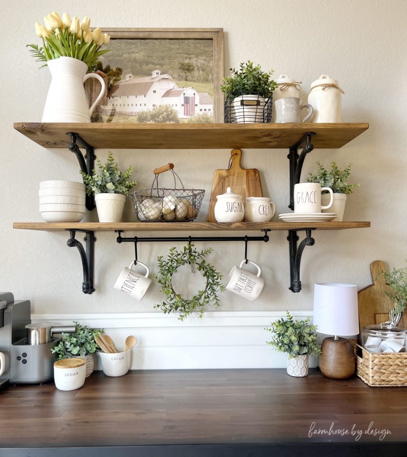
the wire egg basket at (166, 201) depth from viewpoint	6.3 ft
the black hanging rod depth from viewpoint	7.0 ft
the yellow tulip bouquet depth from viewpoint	6.3 ft
